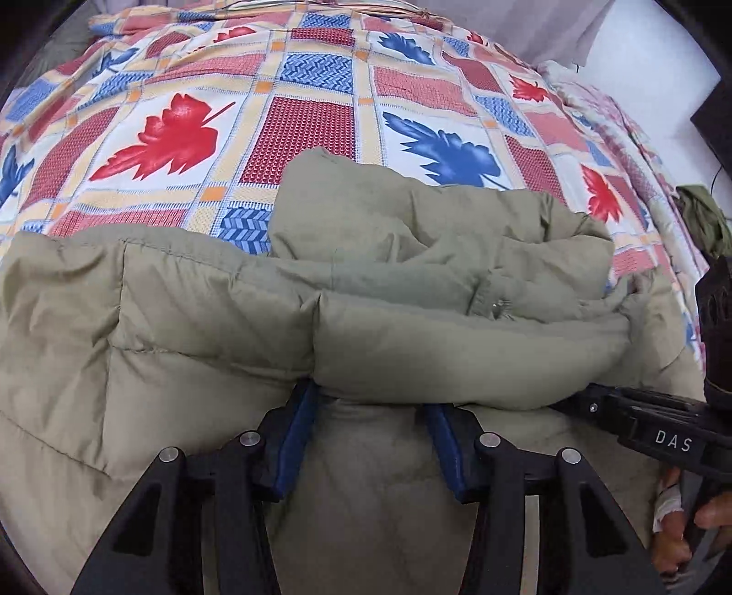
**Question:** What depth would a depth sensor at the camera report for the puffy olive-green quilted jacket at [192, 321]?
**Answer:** Depth: 90 millimeters.

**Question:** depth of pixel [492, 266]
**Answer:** 145 millimeters from the camera.

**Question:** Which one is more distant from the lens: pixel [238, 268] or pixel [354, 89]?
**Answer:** Pixel [354, 89], by depth.

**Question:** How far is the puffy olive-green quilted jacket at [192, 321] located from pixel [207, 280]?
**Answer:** Roughly 17 millimeters in a straight line.

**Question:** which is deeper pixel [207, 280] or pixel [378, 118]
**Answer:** I'd go with pixel [378, 118].

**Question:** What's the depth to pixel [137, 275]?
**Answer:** I'd estimate 81 millimeters.

